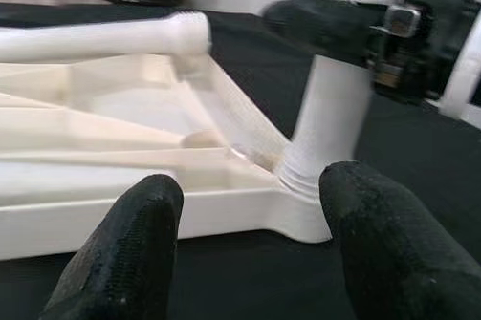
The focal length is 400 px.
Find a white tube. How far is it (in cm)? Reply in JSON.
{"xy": [180, 34], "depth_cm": 43.8}
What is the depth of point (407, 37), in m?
0.201
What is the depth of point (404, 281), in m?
0.063
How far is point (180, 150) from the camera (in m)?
0.257
